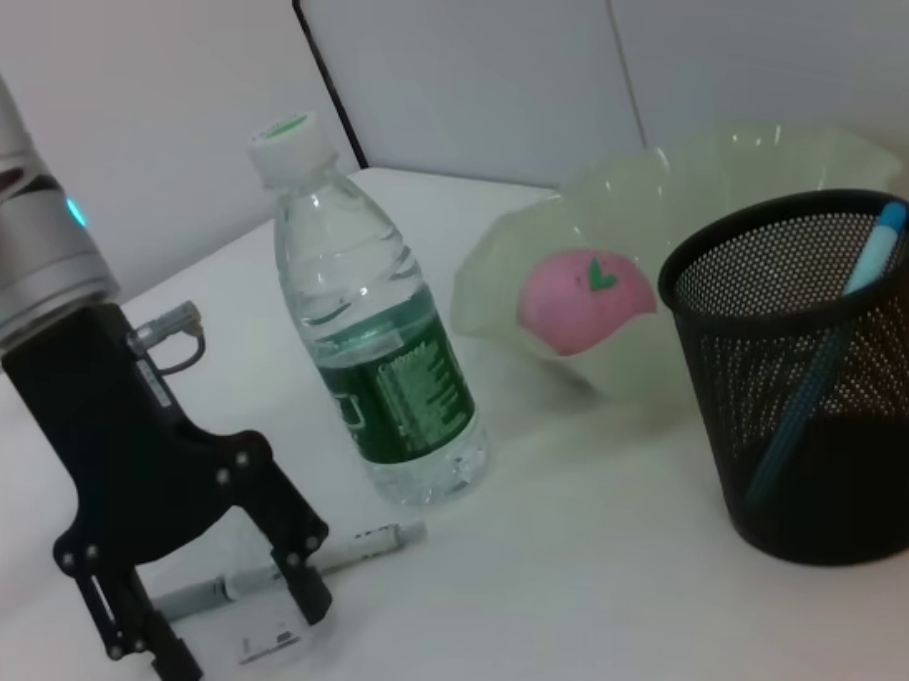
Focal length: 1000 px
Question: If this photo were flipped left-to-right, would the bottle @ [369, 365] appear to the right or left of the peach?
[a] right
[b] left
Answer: a

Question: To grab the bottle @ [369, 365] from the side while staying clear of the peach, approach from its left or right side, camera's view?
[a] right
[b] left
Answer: b

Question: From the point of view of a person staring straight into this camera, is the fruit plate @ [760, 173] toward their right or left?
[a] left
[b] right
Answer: a

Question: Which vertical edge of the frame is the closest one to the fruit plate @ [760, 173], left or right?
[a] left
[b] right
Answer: b

